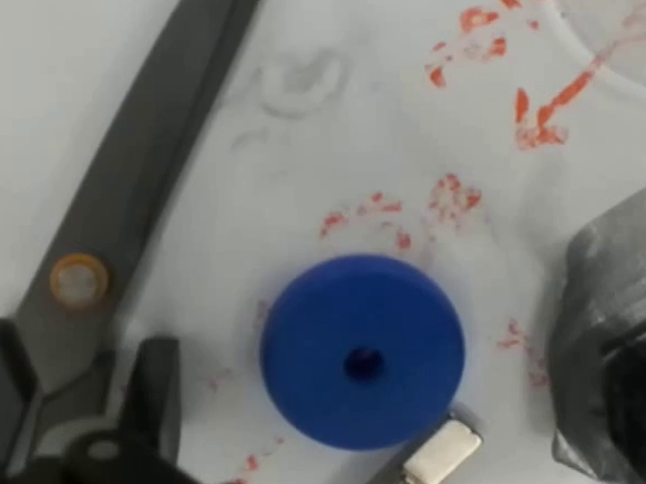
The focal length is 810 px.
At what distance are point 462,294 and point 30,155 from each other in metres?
0.084

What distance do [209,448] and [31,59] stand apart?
8.2cm

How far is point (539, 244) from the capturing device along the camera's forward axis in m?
0.157

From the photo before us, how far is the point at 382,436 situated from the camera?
15.3cm

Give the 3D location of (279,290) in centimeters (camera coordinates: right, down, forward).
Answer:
(-0.8, 0.9, 15.4)

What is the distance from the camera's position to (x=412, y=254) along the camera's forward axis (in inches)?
6.10

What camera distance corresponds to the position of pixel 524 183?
15.4cm

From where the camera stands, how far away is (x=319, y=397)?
0.492 ft

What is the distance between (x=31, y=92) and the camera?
140 mm

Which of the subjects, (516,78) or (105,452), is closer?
(105,452)

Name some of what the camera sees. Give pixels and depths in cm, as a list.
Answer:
- scissors (155,134): 14.0 cm

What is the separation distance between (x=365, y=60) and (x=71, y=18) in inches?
2.03

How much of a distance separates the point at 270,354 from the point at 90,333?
33 mm

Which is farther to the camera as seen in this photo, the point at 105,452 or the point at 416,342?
the point at 416,342

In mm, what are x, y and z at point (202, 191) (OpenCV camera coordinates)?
(-22, -9, 147)

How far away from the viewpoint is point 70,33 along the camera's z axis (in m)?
0.138

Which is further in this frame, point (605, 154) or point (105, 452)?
point (605, 154)

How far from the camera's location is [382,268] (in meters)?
0.149
